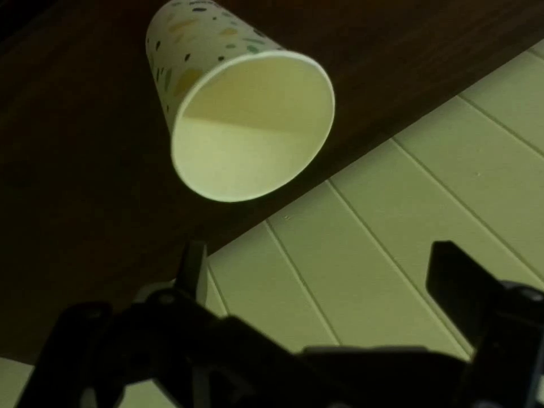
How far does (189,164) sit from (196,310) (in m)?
0.11

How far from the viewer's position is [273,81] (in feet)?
0.73

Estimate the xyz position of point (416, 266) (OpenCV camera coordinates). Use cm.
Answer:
(12.9, 5.6, 38.1)

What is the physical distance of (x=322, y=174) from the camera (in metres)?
0.43

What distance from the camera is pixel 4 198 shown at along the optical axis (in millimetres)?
288

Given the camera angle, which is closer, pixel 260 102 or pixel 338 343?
pixel 260 102

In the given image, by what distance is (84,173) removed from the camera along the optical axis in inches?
11.98

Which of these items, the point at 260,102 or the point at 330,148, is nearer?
the point at 260,102

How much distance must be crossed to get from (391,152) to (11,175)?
1.144 ft

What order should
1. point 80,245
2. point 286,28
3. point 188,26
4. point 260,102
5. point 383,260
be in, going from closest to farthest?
1. point 188,26
2. point 260,102
3. point 286,28
4. point 80,245
5. point 383,260

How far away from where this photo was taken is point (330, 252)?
41.3cm

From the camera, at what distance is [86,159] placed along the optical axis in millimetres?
297

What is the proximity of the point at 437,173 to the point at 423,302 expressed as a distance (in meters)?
0.13

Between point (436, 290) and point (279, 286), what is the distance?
0.26 meters

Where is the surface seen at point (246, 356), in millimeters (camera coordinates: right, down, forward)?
(-5, 31, 85)

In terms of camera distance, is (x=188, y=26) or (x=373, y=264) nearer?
(x=188, y=26)

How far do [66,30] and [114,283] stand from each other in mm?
252

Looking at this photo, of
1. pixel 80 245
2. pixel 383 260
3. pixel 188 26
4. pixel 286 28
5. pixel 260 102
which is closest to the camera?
pixel 188 26

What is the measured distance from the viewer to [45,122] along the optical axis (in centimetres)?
26.4

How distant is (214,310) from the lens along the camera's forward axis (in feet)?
1.39

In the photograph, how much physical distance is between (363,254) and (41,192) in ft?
0.93

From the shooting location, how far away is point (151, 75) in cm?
27.6

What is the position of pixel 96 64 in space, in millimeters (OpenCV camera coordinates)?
(-110, -88, 255)
